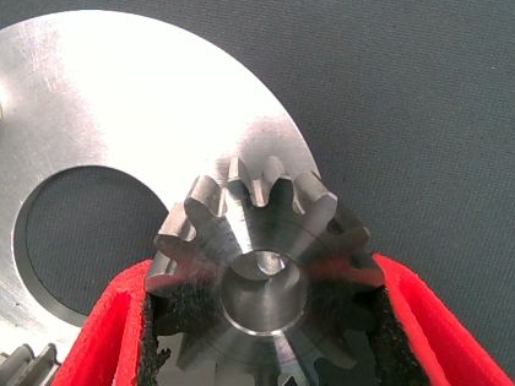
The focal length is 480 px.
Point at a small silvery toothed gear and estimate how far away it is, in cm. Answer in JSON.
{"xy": [245, 254], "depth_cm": 8.1}
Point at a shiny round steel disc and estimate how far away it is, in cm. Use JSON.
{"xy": [114, 90], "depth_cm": 13.4}
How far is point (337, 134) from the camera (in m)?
0.136
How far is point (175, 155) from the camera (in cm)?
13.5
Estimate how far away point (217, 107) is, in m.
0.132
